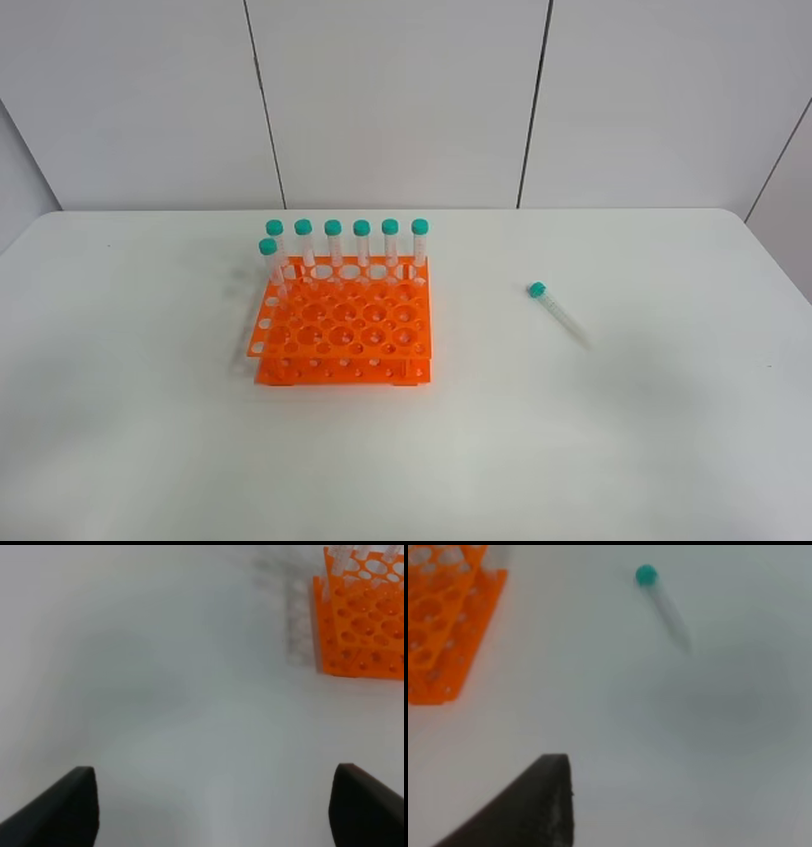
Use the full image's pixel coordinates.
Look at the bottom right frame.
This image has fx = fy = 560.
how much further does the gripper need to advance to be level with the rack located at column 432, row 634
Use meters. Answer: Around 0.347 m forward.
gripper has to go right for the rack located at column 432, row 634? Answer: No.
